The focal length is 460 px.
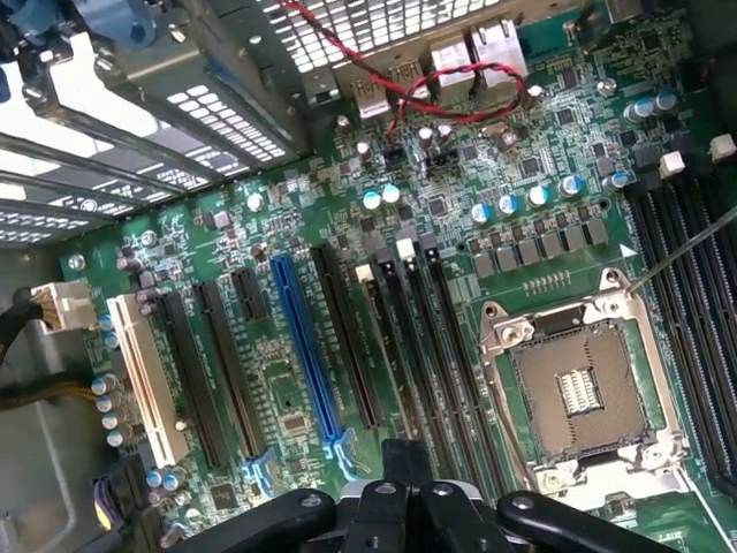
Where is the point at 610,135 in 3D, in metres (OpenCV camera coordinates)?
(0.111, -0.067, 0.205)

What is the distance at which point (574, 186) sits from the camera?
0.654ft

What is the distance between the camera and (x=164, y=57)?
0.364 feet

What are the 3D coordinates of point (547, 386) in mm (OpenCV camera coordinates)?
(84, 49, 211)

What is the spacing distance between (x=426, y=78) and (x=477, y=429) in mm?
155

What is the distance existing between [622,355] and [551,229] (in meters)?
0.066

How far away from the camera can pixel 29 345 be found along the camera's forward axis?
0.215 m

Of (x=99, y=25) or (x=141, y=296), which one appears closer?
(x=99, y=25)

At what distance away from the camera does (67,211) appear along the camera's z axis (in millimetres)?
197

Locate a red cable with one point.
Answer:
(471,116)

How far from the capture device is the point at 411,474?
0.113 metres

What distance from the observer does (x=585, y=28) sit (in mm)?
200

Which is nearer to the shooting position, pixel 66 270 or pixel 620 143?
pixel 620 143

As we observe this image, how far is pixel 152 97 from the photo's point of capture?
124mm

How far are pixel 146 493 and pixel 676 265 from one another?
27.7cm

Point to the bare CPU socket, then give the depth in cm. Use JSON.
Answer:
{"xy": [570, 392], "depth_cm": 21.1}

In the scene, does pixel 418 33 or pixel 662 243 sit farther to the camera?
pixel 662 243

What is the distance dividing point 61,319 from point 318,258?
12.4 cm

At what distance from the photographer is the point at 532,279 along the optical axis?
0.211 metres
